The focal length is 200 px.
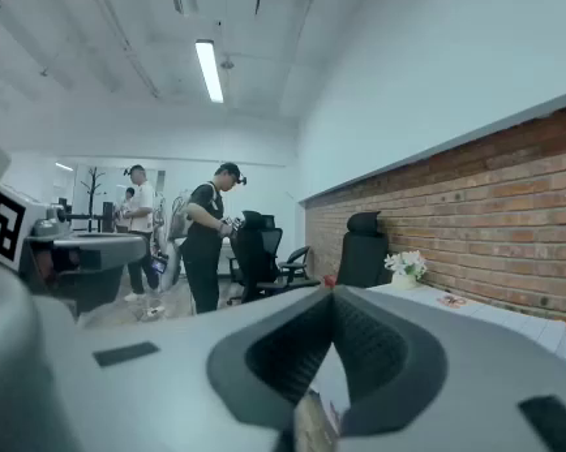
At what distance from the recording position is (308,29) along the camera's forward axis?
152.1cm

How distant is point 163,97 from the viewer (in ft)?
10.685

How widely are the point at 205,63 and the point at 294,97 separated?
5.068ft

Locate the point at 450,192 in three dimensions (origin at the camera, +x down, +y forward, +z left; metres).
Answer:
(-0.133, 0.703, -0.782)

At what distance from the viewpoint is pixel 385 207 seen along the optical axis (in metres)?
1.250

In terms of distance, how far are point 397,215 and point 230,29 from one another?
2.692 metres

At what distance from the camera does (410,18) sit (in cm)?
57.8

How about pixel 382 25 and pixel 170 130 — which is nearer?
pixel 382 25

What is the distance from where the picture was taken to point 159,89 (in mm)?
2997

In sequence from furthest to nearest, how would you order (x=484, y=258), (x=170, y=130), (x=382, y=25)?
(x=170, y=130) → (x=382, y=25) → (x=484, y=258)

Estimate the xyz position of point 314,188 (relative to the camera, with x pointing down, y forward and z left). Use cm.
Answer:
(-48.8, 250.1, -40.8)

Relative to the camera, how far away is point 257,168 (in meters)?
3.658

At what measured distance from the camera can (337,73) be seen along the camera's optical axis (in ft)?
5.516

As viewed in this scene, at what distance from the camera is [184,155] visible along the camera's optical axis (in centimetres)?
343.9

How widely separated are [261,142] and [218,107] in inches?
44.87

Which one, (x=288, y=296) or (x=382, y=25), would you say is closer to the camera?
(x=288, y=296)

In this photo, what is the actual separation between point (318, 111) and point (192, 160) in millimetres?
2468

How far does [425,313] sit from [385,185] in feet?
4.528

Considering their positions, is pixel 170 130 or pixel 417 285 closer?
pixel 417 285

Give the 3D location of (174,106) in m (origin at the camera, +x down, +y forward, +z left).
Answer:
(-2.213, 3.345, 2.267)

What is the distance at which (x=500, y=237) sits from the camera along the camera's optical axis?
473 millimetres

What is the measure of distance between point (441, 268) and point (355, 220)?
0.724 metres

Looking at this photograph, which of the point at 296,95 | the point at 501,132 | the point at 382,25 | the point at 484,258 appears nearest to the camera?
the point at 501,132
